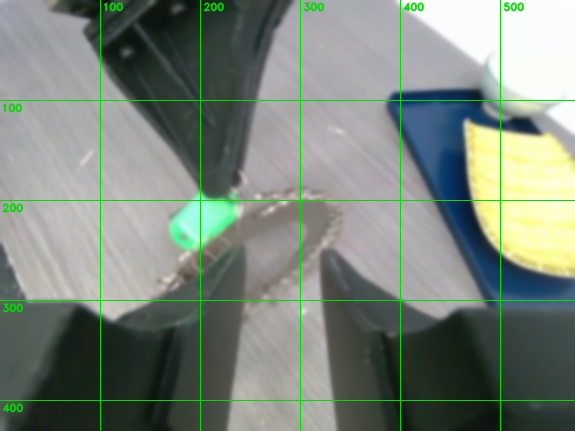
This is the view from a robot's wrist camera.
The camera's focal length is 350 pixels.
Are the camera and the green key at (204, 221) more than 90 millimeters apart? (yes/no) yes
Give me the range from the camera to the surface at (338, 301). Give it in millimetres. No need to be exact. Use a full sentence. In camera coordinates, the surface at (338, 301) has a depth of 93 millimeters.
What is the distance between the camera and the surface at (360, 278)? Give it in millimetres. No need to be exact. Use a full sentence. Relative to the camera, the surface at (360, 278) sits at a depth of 105 millimeters.
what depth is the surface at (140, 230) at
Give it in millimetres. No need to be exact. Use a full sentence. The picture puts the surface at (140, 230) at a depth of 343 millimeters.
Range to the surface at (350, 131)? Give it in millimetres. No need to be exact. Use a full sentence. Seen from the camera, the surface at (350, 131) lies at a depth of 457 millimeters.
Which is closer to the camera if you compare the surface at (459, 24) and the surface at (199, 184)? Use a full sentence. When the surface at (459, 24) and the surface at (199, 184) are compared by distance to the camera, the closer is the surface at (199, 184).
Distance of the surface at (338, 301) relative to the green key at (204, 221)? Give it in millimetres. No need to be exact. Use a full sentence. The Euclidean distance from the green key at (204, 221) to the surface at (338, 301) measures 108 millimeters.
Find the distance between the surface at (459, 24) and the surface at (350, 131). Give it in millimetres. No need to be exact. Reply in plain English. Straight-line distance, the surface at (459, 24) to the surface at (350, 131): 352 millimeters.
